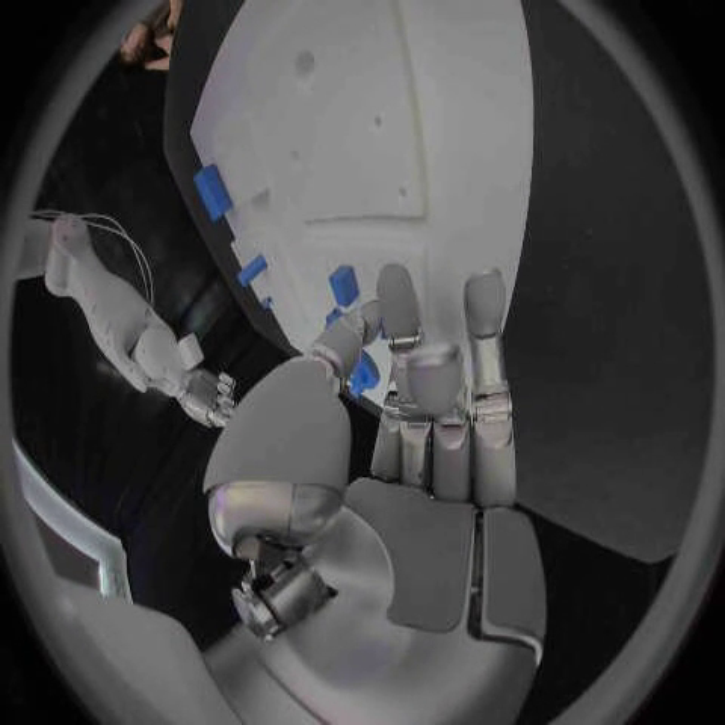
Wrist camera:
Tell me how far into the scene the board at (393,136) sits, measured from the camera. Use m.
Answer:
0.075 metres
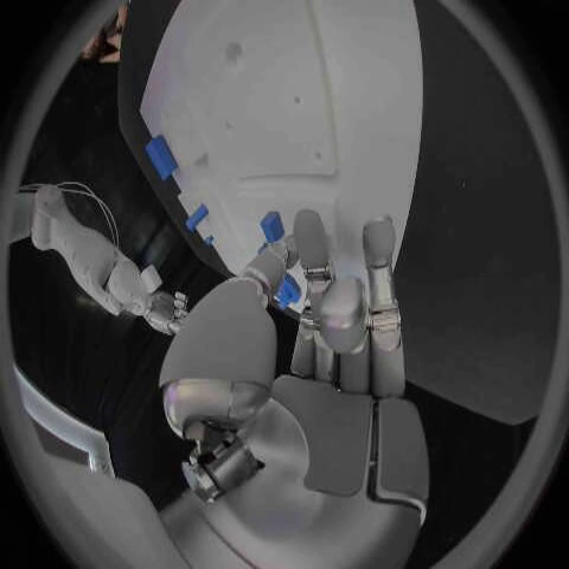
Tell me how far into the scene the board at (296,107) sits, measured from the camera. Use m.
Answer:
0.076 metres
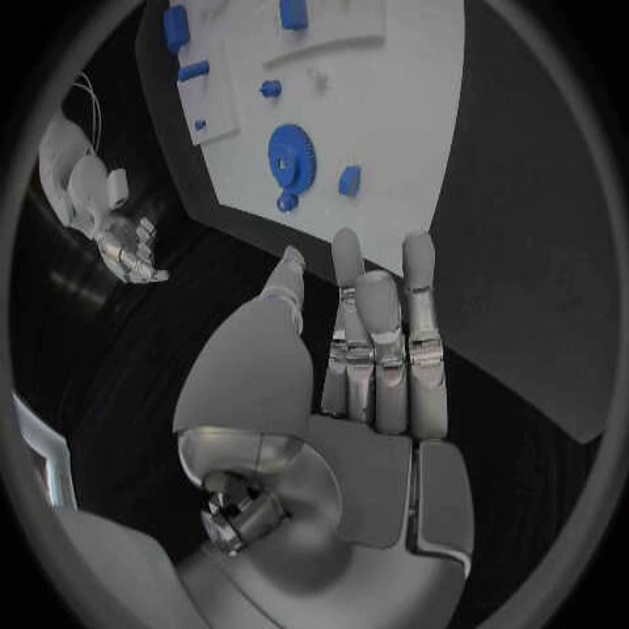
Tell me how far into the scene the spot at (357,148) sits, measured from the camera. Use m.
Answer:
0.125 metres
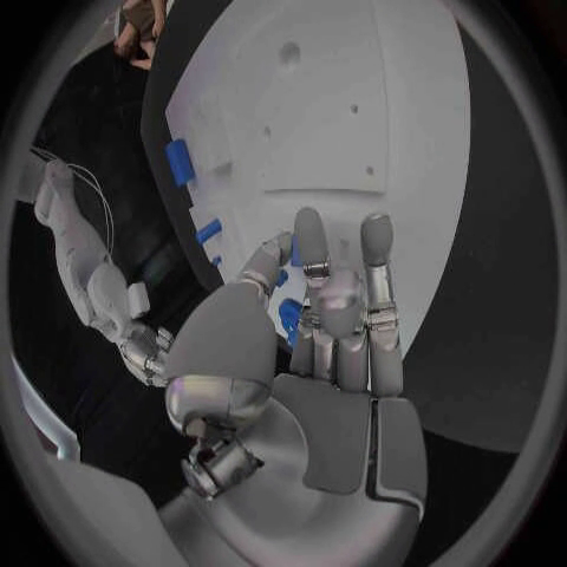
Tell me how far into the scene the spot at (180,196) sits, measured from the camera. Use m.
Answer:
0.321 metres
